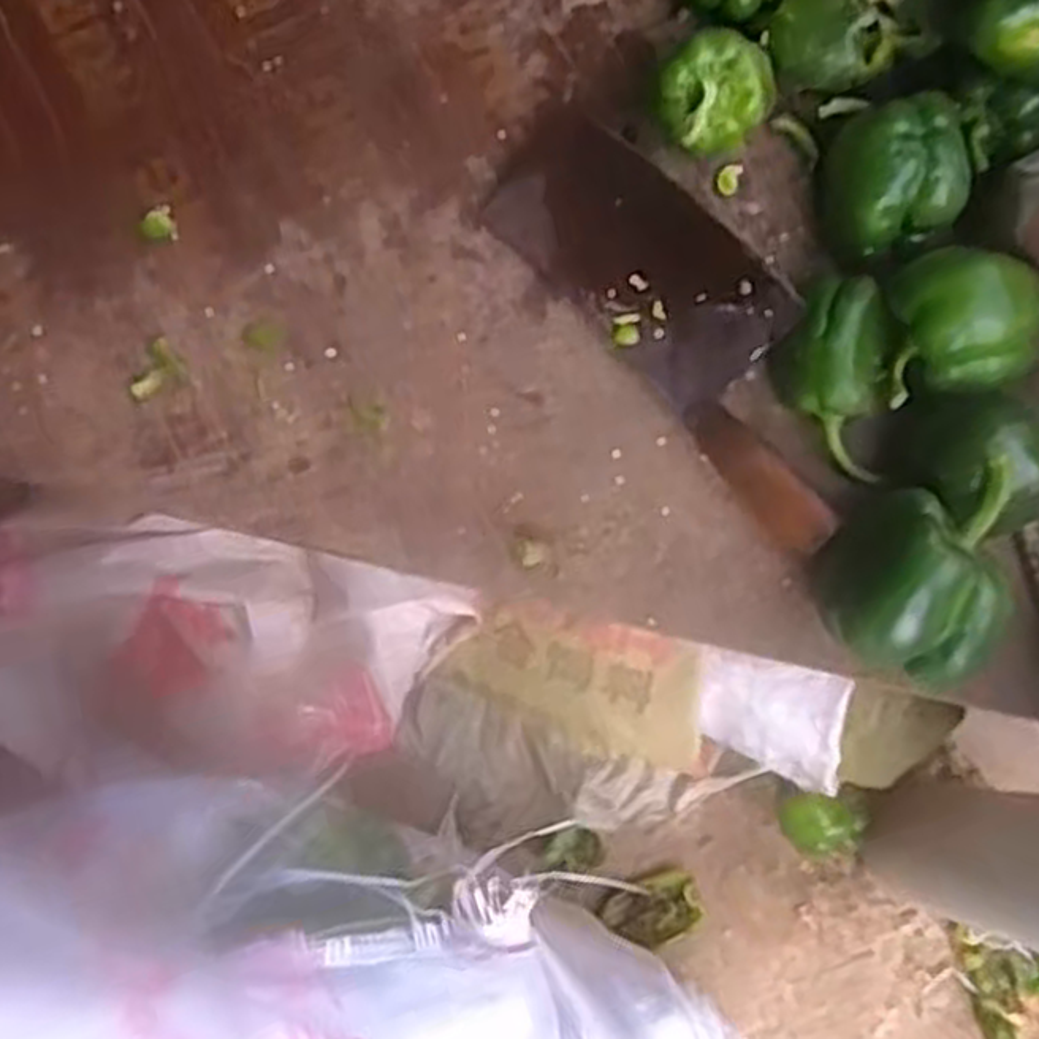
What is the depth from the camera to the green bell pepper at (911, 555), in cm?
59.3
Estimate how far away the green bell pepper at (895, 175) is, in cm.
63.8
